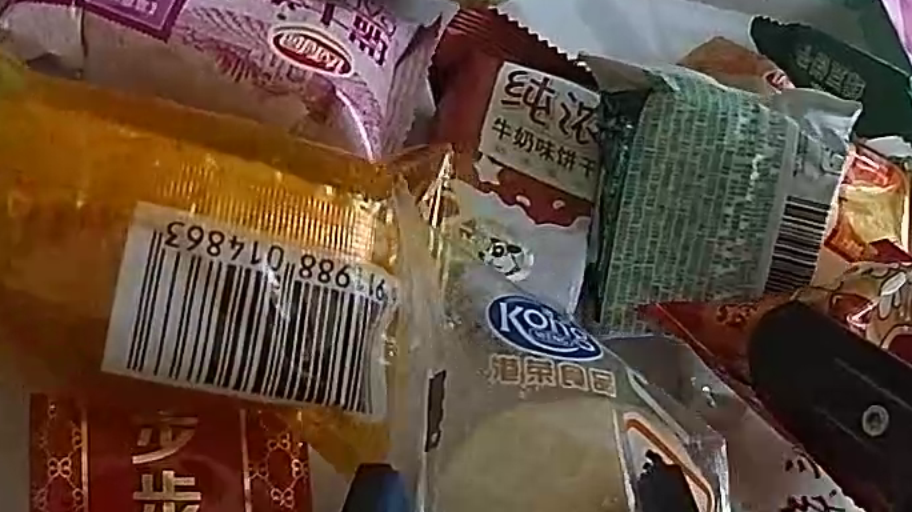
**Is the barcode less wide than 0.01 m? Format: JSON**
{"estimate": false}

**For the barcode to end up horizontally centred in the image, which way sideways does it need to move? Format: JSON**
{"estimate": "right"}

